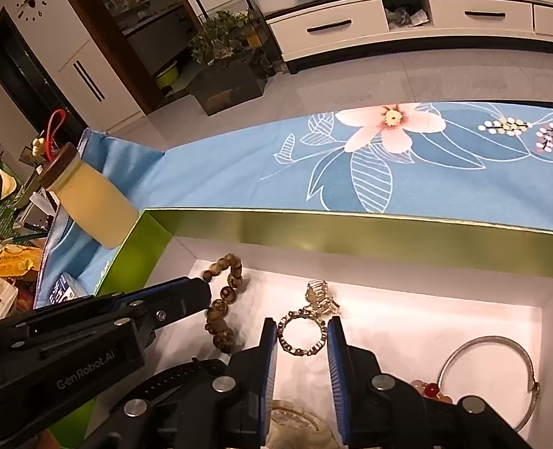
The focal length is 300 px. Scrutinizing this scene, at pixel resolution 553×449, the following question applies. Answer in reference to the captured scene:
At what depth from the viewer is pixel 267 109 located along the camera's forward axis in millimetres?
1408

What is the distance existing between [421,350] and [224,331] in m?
0.128

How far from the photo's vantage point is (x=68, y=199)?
292 mm

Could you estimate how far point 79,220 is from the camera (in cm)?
31.6

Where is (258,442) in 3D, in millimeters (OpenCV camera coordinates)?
(-6, 54, 60)

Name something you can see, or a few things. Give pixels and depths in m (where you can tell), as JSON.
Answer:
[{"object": "gold chain ring", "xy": [302, 336]}, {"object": "silver bangle", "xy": [497, 371]}, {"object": "small gold charm", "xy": [320, 296], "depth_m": 0.175}]

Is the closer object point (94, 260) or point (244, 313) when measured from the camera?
point (244, 313)

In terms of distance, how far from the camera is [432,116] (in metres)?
0.256

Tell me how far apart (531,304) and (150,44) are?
10.993ft

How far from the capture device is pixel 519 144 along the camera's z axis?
0.645 feet

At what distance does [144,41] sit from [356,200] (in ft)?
10.383

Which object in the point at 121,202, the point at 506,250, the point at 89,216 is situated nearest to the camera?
the point at 506,250

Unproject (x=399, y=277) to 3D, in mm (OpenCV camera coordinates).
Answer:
(68, 28, 153)

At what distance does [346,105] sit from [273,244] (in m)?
1.160

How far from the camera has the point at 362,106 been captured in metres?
1.132

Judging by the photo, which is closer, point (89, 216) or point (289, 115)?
point (89, 216)

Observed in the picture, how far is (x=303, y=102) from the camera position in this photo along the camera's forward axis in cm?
131.7

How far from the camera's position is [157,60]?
2598 millimetres
